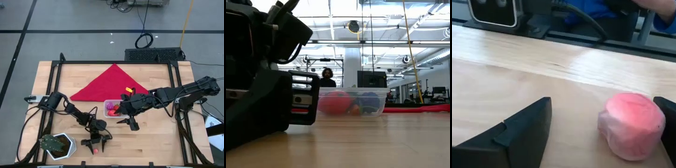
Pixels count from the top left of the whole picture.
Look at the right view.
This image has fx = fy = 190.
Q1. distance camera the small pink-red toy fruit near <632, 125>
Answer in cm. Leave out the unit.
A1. 7.9

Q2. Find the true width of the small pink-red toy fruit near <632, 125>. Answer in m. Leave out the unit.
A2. 0.027

